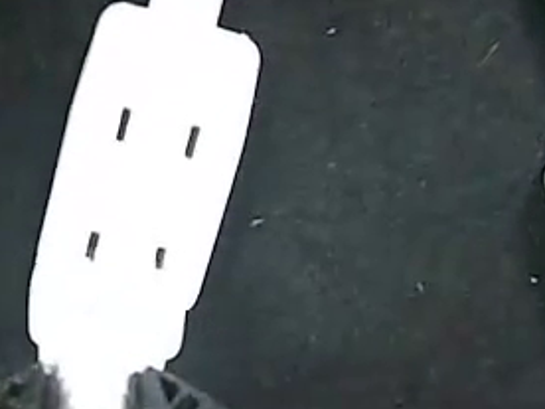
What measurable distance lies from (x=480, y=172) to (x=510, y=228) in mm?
13

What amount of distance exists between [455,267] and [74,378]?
0.289ft

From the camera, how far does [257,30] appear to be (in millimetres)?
167

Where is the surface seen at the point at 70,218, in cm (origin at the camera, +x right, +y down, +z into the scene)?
(-3.3, 0.2, 14.6)

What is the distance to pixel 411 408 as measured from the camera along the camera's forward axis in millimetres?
193

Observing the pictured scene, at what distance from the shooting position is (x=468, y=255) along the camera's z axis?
0.187 m

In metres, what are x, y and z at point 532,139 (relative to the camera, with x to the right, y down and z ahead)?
(0.049, -0.012, 0.183)

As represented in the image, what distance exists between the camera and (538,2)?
0.176 metres

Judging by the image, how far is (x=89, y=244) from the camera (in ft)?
0.481

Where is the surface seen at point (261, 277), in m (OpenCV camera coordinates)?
(-0.002, 0.014, 0.179)

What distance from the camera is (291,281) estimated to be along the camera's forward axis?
0.181 meters

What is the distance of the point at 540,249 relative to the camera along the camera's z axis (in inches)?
7.45

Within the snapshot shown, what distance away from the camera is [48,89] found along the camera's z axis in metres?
0.162

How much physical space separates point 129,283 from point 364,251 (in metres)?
0.055

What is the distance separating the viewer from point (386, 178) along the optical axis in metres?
0.179

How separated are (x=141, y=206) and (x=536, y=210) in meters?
0.083
